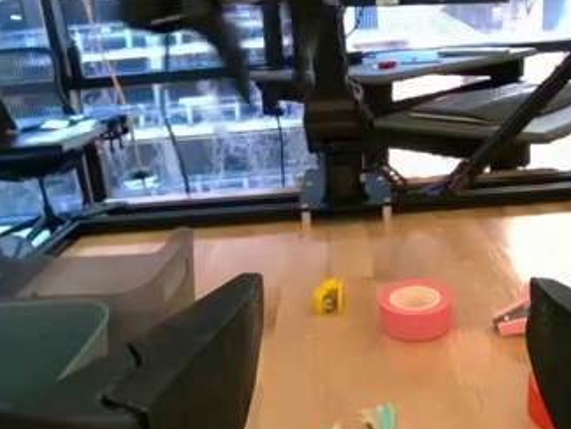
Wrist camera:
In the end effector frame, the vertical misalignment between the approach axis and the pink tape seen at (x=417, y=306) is 19.6 cm down.
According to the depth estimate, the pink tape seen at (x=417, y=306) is 48.7 cm from the camera.
